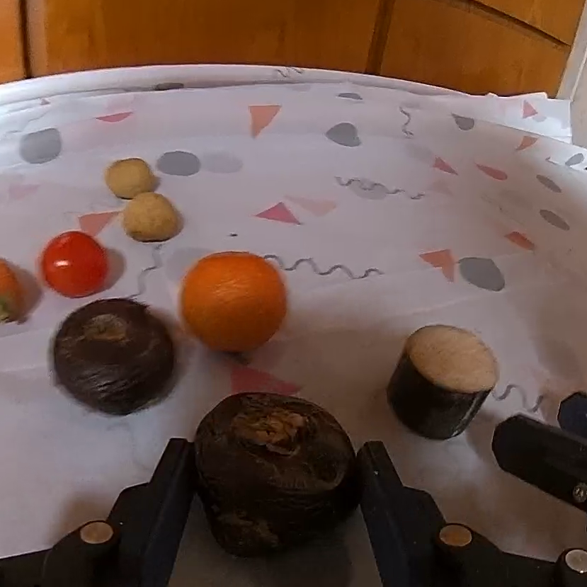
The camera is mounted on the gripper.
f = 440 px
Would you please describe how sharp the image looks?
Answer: Slightly soft and grainy.
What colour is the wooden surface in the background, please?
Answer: The wooden surface in the background is a warm orange-brown.
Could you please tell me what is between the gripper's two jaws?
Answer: A dark brown, rounded root-like vegetable is between the gripper's jaws.
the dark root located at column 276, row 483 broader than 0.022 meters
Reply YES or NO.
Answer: YES
